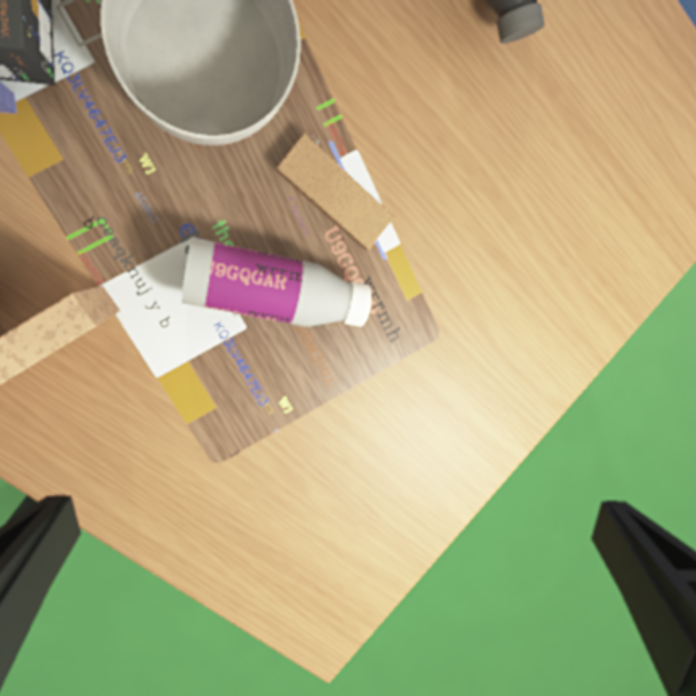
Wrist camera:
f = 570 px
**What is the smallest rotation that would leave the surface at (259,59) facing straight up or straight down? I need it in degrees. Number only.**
0

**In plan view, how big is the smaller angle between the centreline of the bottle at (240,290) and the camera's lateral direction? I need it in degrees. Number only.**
12

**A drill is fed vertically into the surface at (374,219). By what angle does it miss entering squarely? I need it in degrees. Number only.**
0

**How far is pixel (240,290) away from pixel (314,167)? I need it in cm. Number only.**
10

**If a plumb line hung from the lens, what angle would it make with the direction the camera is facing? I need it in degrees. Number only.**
16

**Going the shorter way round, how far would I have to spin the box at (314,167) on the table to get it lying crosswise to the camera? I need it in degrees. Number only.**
40

